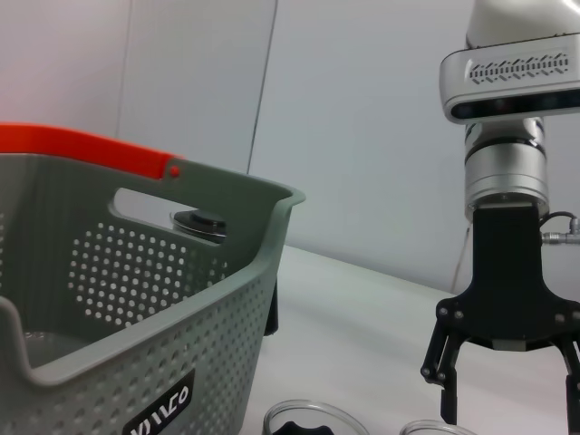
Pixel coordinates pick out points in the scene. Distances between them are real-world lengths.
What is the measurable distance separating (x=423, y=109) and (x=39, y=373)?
30.97 inches

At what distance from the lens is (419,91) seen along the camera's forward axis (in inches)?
34.12

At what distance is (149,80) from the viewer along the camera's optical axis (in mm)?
955

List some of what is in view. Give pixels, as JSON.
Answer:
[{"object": "grey-green perforated plastic storage bin", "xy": [136, 317]}]

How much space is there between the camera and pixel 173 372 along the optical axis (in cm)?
26.3

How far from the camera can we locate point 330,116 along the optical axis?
914 mm

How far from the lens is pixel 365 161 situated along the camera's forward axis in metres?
0.91

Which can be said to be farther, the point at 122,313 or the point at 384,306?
the point at 384,306

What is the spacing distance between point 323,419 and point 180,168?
0.24 meters

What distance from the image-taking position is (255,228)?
423mm

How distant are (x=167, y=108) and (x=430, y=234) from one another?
0.49 m

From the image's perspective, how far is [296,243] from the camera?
974 mm

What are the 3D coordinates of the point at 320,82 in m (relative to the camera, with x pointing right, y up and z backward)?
(0.060, 0.227, -0.908)

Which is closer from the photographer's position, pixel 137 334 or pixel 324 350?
pixel 137 334

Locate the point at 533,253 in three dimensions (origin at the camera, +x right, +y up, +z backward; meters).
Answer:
(0.164, -0.021, -0.366)

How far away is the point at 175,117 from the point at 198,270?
569 mm

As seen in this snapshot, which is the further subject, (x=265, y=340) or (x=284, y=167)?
(x=284, y=167)

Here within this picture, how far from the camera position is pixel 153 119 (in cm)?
97.2
